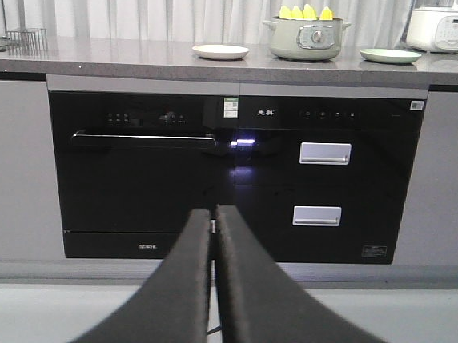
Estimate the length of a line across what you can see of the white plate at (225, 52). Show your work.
Physical size: about 17.3 cm
Edge pixels: (194, 52), (247, 52)
Size in the image = 247 - 194 = 53 px
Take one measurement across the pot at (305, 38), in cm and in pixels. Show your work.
Physical size: about 12.1 cm
Edge pixels: (305, 59), (306, 20)
Size in the image = sqrt((306 - 305)^2 + (59 - 20)^2) = 39 px
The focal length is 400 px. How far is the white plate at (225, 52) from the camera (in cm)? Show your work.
Distance from the camera = focal length * physical size / size in the image = 400 * 17.3 / 53 = 130.6 cm
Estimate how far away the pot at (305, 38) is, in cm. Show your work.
Distance from the camera = focal length * physical size / size in the image = 400 * 12.1 / 39 = 124.1 cm
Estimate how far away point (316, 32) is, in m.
1.248
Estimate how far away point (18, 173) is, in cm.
129.8
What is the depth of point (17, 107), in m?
1.222
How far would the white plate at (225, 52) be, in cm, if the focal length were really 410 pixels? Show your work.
Distance from the camera = focal length * physical size / size in the image = 410 * 17.3 / 53 = 133.8 cm
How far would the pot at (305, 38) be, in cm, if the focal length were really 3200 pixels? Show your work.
Distance from the camera = focal length * physical size / size in the image = 3200 * 12.1 / 39 = 992.8 cm
